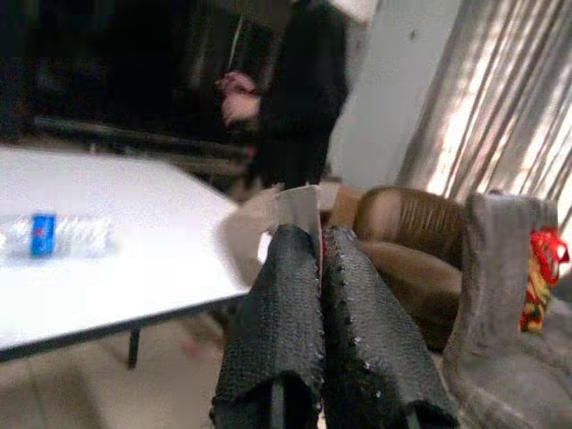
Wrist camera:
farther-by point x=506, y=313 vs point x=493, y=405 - 19.0 centimetres
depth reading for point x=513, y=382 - 94.9 centimetres
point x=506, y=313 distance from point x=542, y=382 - 18.5 centimetres
